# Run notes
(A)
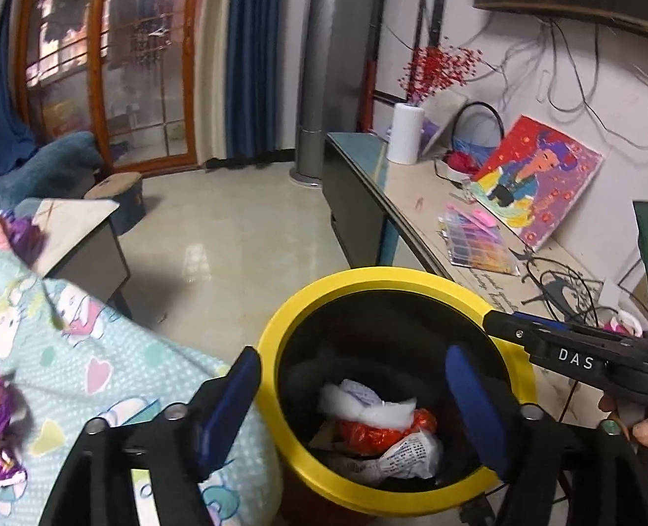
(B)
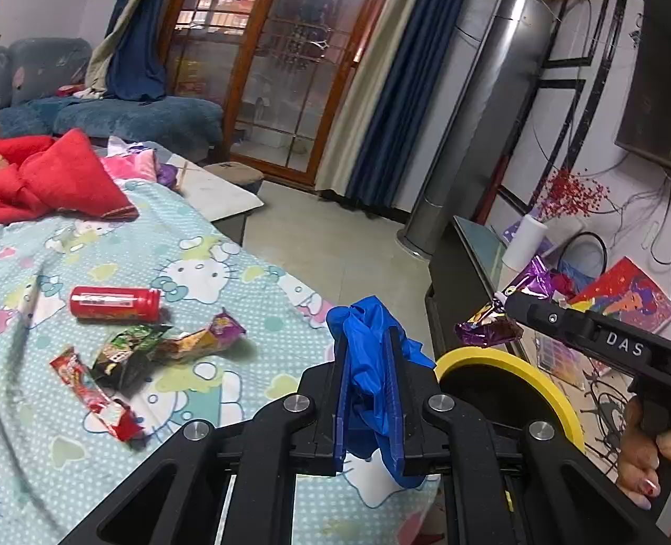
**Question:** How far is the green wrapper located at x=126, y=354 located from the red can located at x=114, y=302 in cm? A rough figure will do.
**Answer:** 6 cm

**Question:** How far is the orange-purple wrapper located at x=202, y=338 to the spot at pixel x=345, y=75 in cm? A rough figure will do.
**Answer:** 228 cm

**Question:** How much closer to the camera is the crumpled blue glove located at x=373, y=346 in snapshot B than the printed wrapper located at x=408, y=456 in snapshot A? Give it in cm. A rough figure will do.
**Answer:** 21 cm

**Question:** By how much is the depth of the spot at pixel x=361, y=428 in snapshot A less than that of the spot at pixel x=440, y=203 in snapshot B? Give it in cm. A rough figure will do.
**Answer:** 143 cm

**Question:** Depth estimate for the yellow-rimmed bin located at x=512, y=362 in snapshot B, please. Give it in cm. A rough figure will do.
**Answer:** 46 cm

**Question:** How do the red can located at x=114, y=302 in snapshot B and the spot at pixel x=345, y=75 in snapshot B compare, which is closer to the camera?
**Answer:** The red can located at x=114, y=302 in snapshot B

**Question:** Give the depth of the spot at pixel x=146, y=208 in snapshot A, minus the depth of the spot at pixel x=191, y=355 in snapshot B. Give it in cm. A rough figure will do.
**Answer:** 131 cm

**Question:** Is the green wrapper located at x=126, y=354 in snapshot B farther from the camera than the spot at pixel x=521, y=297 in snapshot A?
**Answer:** No

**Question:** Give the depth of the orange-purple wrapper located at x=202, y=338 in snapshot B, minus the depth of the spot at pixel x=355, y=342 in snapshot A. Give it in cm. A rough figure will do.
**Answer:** -14 cm

